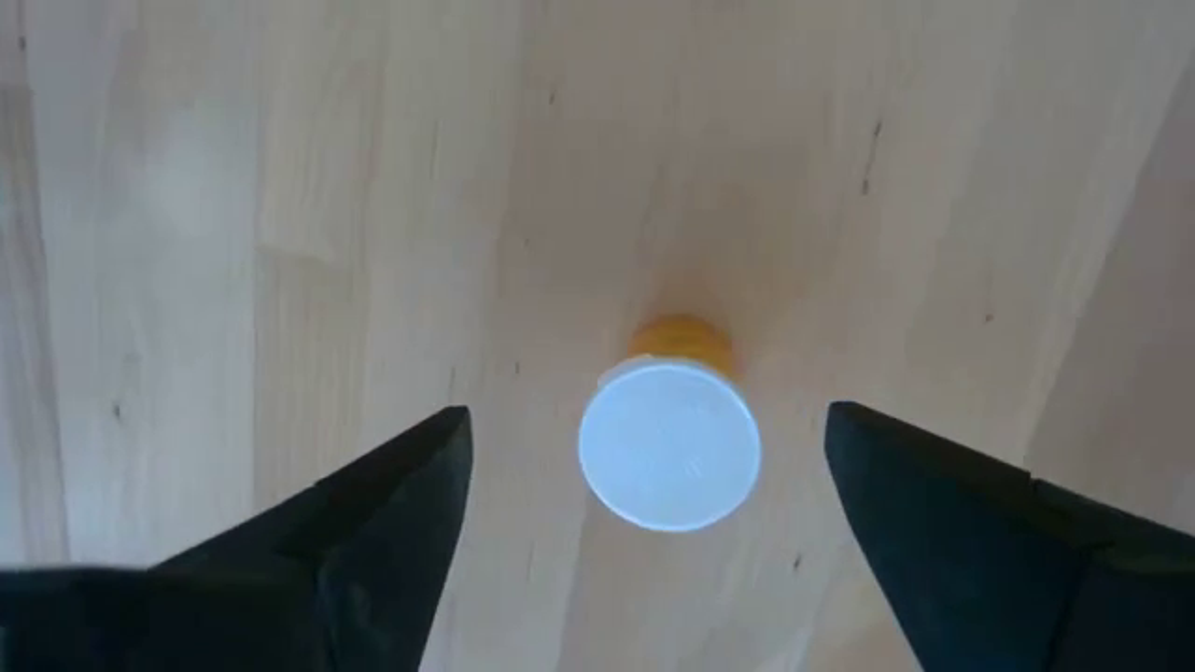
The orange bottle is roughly 44 millimetres across.
